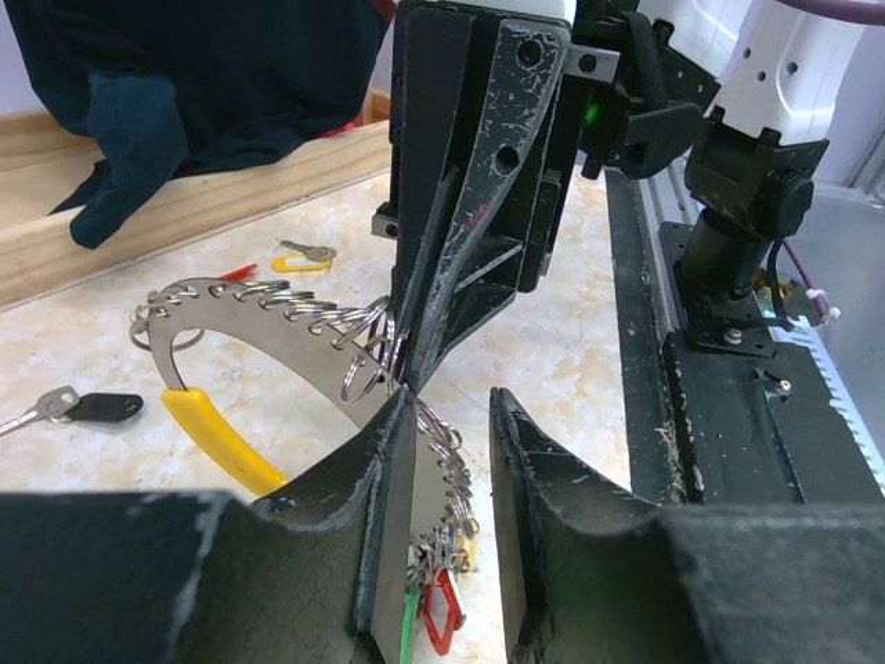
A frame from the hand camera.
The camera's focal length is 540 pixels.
- From the camera's own point of view, is the yellow handle at 191,408 toward its right or left?
- Left
- After rotating the image 360 degrees, does the small key at 57,401 appear to the left of the yellow handle at 191,408?
- Yes
- Suppose another picture is butted against this photo's right edge. Is the small key at 57,401 nearer that shared border than the opposite edge?
- No
- If the camera may only move in a straight line, which of the yellow handle at 191,408 or the small key at 57,401 is the longer trip to bump?
- The small key
